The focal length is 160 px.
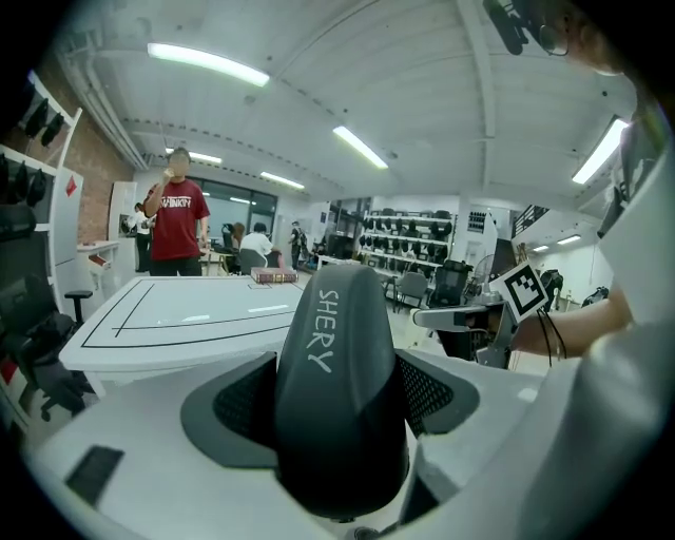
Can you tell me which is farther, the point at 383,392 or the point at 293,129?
the point at 293,129

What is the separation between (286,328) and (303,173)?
4.37 meters

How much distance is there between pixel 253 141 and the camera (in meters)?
2.47

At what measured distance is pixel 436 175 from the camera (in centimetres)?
265.6

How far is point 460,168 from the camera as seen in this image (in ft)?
6.99

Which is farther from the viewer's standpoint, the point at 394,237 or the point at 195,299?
the point at 394,237

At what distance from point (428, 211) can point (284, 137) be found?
3.17 meters

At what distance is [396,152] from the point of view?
233.1 cm

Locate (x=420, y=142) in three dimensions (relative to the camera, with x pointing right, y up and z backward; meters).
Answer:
(1.294, 1.986, -1.893)

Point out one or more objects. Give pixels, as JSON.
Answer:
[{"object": "red shirt", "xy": [176, 228]}, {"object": "glasses case", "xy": [274, 276]}]

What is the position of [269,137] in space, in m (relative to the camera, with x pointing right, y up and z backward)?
(-1.267, 2.530, -2.352)

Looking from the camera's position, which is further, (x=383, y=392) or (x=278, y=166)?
(x=278, y=166)

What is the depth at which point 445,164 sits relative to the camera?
2.19m

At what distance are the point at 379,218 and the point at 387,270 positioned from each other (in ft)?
3.89

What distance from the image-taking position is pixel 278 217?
4.83 metres

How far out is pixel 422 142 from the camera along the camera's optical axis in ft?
6.16

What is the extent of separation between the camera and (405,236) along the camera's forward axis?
9.998 ft

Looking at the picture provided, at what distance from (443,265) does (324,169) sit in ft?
11.31
